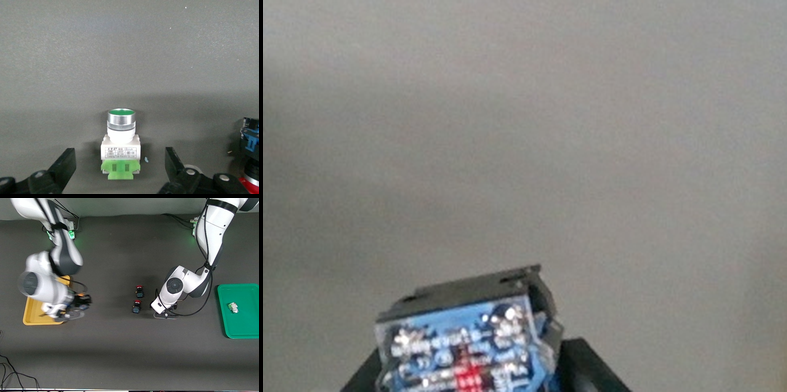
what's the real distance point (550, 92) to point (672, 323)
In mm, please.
~172 mm

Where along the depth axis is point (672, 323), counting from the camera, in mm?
~413 mm

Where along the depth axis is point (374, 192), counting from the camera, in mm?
~424 mm

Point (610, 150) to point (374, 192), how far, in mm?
~162 mm

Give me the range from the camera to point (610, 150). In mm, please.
~386 mm

